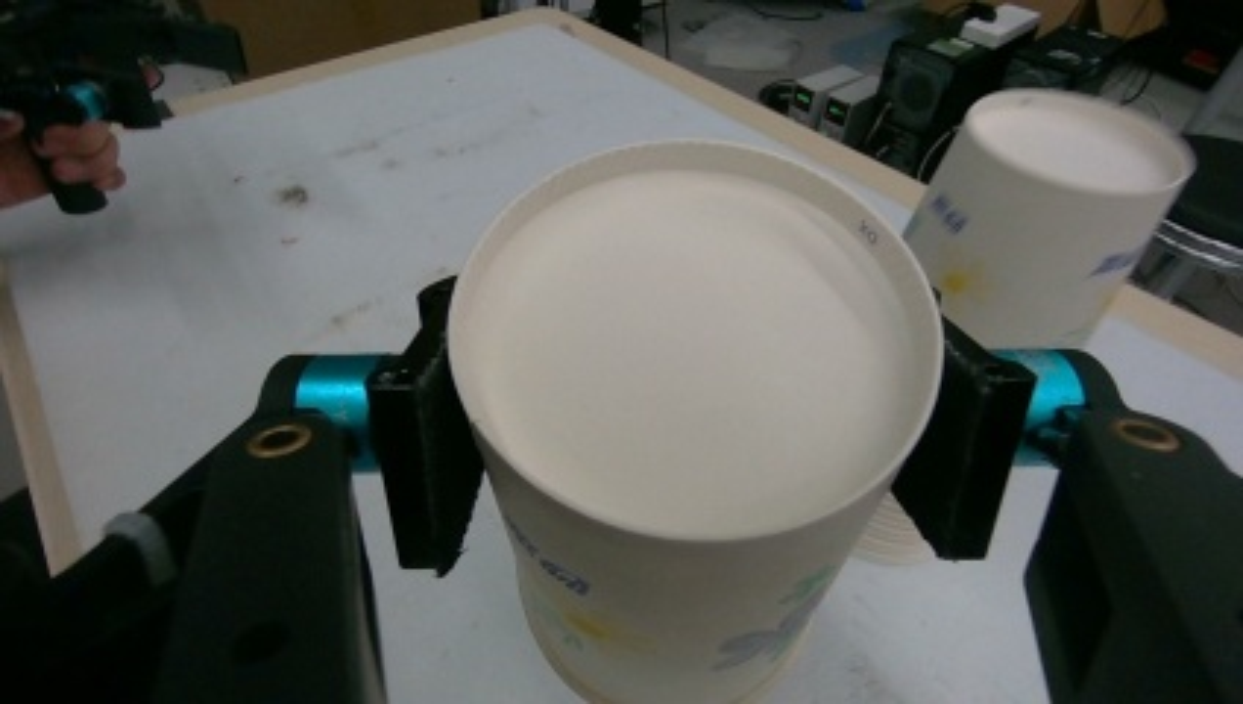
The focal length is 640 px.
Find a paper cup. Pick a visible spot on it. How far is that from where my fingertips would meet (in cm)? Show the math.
Where the fingertips would meet: at (671, 388), depth ~ 11.2 cm
Paper cup: at (1062, 171), depth ~ 15.7 cm
Forward = object depth - fingertip depth = 15.7 - 11.2 = 4.5 cm
Right of the fingertips ~ 10.1 cm
Down from the fingertips ~ -5.1 cm
Total distance = sqrt(forward**2 + right**2 + down**2) = sqrt(4.5**2 + 10.1**2 + (-5.1)**2) = 12.2 cm
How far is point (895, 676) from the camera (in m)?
0.241
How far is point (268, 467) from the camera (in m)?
0.064
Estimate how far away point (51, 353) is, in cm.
34.5
